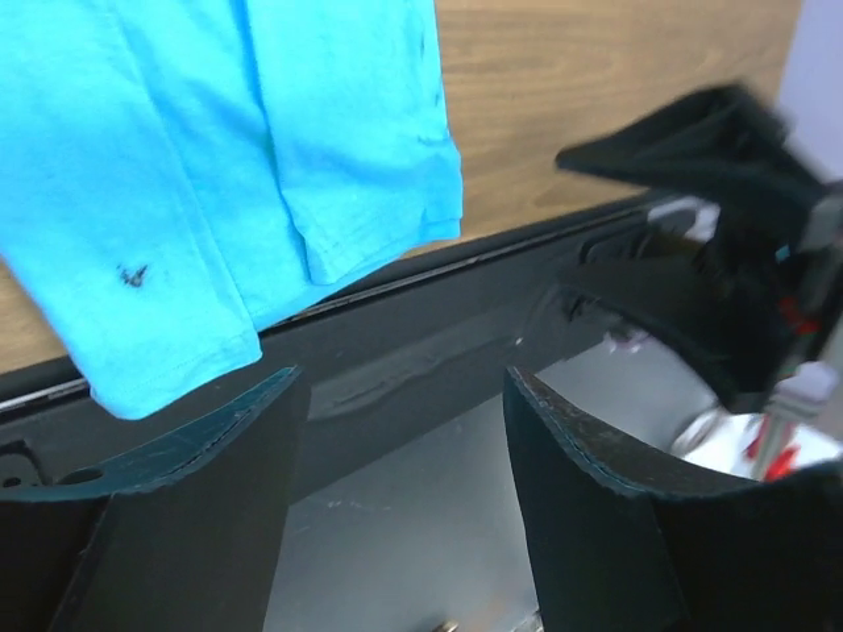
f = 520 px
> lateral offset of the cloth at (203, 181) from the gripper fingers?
left: 9.7 centimetres
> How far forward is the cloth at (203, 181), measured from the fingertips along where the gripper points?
approximately 12.1 centimetres
